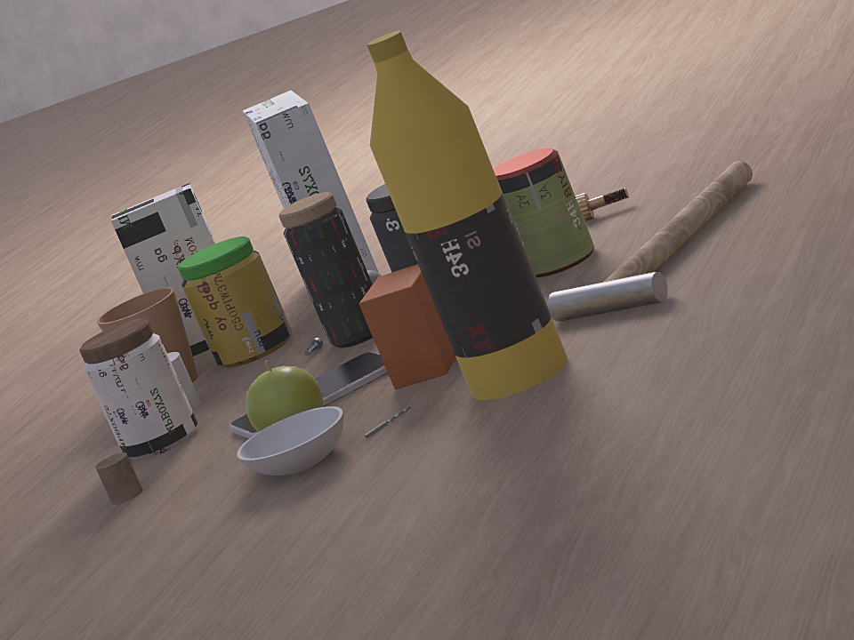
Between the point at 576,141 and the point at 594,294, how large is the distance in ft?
2.530

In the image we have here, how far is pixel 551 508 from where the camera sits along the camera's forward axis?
5.012 feet

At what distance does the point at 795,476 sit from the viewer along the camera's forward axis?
1411 mm

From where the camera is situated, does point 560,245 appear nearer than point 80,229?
Yes

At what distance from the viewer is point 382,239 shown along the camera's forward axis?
206.3cm

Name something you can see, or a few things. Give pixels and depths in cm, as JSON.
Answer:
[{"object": "jar", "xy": [234, 302], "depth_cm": 222.8}, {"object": "bottle", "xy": [460, 228], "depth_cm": 176.8}]

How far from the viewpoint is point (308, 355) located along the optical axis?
7.132 feet

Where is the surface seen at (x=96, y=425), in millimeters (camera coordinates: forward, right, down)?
(2252, -344, 110)

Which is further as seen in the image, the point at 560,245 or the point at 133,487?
the point at 560,245

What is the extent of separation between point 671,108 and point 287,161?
0.546m

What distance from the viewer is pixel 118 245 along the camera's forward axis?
3.219m

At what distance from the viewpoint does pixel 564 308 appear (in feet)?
6.344

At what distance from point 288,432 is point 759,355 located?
0.444 m

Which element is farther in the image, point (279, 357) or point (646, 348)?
point (279, 357)

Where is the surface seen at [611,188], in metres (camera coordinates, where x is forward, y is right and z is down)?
(2.358, 0.201, -0.143)

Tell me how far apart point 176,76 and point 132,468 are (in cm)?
321.9

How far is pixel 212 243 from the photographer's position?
7.705 feet

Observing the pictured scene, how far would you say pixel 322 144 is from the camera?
2328 mm
